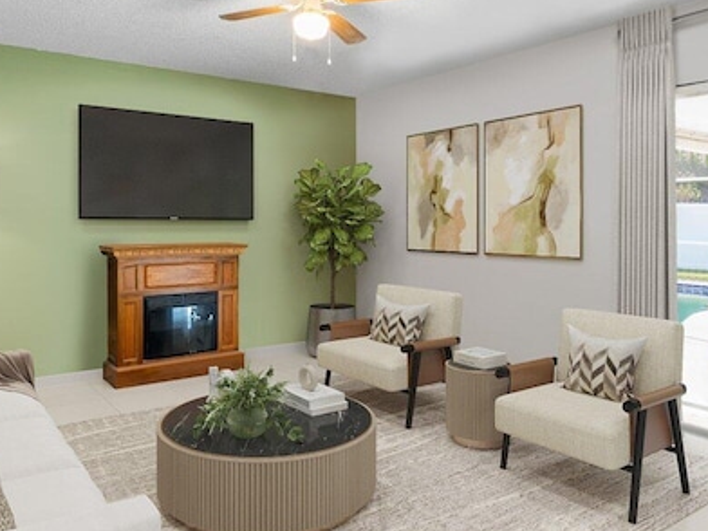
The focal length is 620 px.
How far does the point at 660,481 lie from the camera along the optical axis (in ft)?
11.3

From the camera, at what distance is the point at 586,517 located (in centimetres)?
300

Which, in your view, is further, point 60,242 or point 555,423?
point 60,242

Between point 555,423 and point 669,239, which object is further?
point 669,239

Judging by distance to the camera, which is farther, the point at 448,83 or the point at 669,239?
the point at 448,83

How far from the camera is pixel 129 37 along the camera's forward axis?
4.63m

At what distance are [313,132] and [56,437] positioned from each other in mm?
4599

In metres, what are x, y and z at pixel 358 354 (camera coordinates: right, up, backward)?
(0.03, -0.64, -4.46)

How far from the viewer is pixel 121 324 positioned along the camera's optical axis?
508cm

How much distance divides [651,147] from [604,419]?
84.0 inches

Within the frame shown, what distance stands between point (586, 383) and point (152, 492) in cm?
237

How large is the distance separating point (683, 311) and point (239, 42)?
3804 mm

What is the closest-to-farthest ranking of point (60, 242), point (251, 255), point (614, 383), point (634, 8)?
point (614, 383) → point (634, 8) → point (60, 242) → point (251, 255)

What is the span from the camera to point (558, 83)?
4901 millimetres

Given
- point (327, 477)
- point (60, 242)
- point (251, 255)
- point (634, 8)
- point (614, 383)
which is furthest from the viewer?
point (251, 255)

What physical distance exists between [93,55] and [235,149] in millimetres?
1525

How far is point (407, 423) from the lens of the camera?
13.6 feet

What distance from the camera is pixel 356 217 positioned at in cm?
622

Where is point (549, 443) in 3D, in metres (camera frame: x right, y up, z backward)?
(0.99, -0.90, -3.21)

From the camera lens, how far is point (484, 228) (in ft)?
18.2

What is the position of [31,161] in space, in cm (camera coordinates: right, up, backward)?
(-266, 86, -495)

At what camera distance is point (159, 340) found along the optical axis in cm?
535

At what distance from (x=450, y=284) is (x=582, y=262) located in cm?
137
